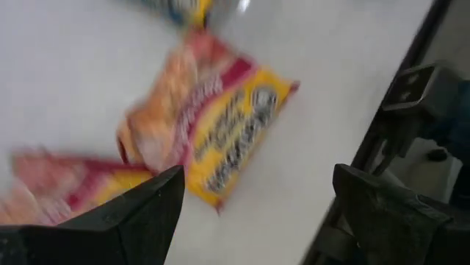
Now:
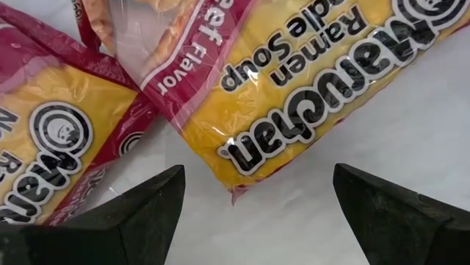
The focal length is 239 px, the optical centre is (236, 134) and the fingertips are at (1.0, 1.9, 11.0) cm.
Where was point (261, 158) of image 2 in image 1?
[222, 185]
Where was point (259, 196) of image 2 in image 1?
[233, 207]
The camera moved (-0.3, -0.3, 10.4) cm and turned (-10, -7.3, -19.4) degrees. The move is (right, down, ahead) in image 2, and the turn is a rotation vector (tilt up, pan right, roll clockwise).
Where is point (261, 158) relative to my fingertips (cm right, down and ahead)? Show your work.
Match in image 1: (222, 185)
Lens distortion: small, but the parallax is too slight for a reliable depth
Estimated depth ≈ 8.7 cm
Right of the camera = (x − centre x) × depth ÷ focal length = (261 − 236) × 8.7 ÷ 239 = 0.9 cm
Down from the camera = (y − centre y) × depth ÷ focal length = (158 − 134) × 8.7 ÷ 239 = 0.9 cm
From the fingertips = (right, down, depth) − fingertips = (0.9, 0.9, 8.7) − (1.0, 1.9, 11.0) = (-0.1, -1.0, -2.3) cm
Between the fingers? maybe
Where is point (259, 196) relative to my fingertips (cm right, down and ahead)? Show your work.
Match in image 1: (233, 207)
Lens distortion: small
Without the rotation = (233, 207) rotated by (10, 7.3, 19.4) degrees = (246, 164)
Parallax in y = 164 − 196 = -32 px
Pixels from centre = 164 − 134 = 30 px
Depth = (focal length × move down − pixels from centre × move ahead) ÷ parallax = (239 × (-0.3) − 30 × 10.4) ÷ (-32) = (-71.7 − 312) ÷ (-32) = -383.7 ÷ (-32) = 12.0 cm
Right of the camera = (x − centre x) × depth ÷ focal length = (259 − 236) × 12.0 ÷ 239 = 1.2 cm
Down from the camera = (y − centre y) × depth ÷ focal length = (196 − 134) × 12.0 ÷ 239 = 3.1 cm
From the fingertips = (right, down, depth) − fingertips = (1.2, 3.1, 12.0) − (1.0, 1.9, 11.0) = (0.2, 1.2, 1.0) cm
Between the fingers? maybe
